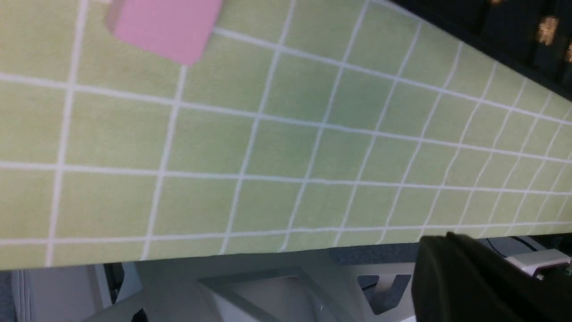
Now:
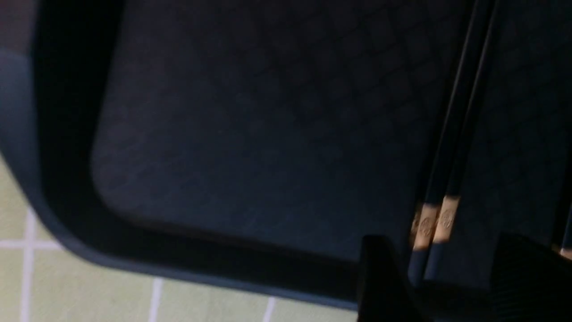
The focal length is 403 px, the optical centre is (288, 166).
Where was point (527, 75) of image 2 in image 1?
out of view
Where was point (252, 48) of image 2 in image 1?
out of view
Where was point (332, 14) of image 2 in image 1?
out of view
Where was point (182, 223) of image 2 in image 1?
out of view
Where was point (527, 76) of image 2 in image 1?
out of view
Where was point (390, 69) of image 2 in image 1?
out of view
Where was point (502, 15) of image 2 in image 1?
out of view
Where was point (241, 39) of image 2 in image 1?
out of view
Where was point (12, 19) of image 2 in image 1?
out of view
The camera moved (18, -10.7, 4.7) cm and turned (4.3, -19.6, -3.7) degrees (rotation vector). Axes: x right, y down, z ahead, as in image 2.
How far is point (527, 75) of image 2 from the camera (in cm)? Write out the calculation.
Match in image 1: out of view, so can't triangulate
Depth by eye ≈ 15.6 cm
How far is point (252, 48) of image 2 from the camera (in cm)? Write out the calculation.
Match in image 1: out of view, so can't triangulate
Depth by eye ≈ 14.0 cm
